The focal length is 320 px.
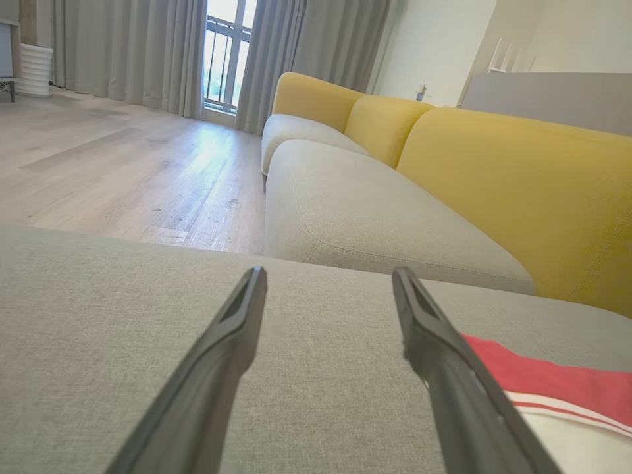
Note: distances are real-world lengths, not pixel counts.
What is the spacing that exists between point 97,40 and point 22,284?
368.4 centimetres

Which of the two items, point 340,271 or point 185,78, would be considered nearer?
point 340,271

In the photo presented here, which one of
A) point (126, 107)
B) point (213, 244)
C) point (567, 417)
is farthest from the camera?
point (126, 107)

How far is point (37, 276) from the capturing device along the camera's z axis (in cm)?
25.6

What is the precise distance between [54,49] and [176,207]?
283.0 centimetres

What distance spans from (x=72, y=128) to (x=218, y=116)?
1.621m

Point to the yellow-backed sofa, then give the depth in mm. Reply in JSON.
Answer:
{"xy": [551, 191], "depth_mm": 749}

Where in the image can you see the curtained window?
[225,56]

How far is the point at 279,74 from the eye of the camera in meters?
3.266

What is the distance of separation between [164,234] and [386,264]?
82.6 centimetres

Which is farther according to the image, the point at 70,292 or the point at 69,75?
the point at 69,75

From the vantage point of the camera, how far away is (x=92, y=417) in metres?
0.163

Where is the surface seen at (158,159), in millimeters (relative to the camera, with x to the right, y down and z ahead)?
(-874, -429, 1821)

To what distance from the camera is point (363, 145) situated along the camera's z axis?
2121mm

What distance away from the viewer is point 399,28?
9.140ft

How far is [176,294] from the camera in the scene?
0.893 ft

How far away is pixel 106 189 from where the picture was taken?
130.4 cm

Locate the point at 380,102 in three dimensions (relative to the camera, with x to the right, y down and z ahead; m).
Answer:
(0.410, -0.858, 2.065)

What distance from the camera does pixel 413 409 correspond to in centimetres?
21.2
